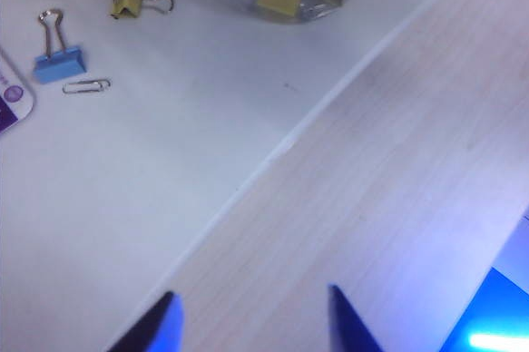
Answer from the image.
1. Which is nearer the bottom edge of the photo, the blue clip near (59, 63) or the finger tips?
The finger tips are closer to the bottom edge than the blue clip near (59, 63).
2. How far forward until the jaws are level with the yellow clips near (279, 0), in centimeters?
20.9 centimeters or so.
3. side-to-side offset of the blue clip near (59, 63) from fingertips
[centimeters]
Close to 13.0 centimeters to the left.
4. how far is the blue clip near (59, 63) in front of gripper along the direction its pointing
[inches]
6.6 inches more.
